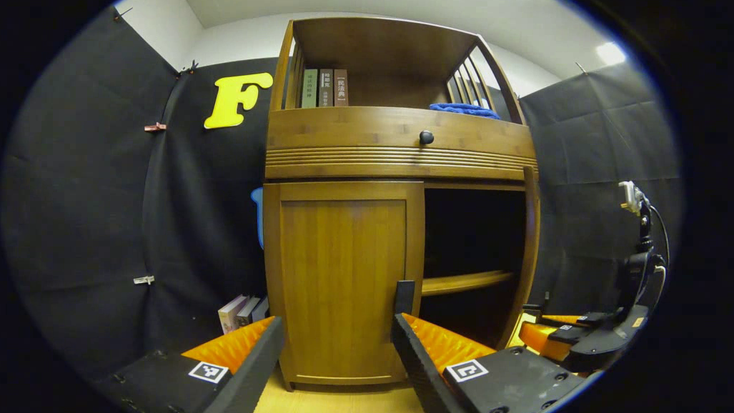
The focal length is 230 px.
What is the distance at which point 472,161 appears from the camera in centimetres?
13.6

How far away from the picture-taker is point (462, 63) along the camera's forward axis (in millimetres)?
231

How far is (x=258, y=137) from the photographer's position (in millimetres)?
280

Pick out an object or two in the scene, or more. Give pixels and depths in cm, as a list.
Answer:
- shoe cabinet (396, 156): 13.2 cm

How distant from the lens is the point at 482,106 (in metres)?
0.209

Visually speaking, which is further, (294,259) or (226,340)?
(294,259)

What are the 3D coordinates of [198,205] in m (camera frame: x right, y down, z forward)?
(-0.236, -0.003, 0.258)

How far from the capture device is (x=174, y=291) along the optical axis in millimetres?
232

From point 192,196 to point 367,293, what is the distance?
0.288m

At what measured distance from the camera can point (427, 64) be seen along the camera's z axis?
24.1 centimetres

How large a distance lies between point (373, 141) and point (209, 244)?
0.278m

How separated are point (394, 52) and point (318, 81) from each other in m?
0.106

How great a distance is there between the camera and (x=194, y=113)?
257 millimetres

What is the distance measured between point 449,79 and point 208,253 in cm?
45.0

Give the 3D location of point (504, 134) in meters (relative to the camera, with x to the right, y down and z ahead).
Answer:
(0.103, -0.060, 0.140)

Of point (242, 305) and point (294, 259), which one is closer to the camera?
point (294, 259)

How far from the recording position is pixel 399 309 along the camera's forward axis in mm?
122

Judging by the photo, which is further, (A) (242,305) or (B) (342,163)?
(A) (242,305)
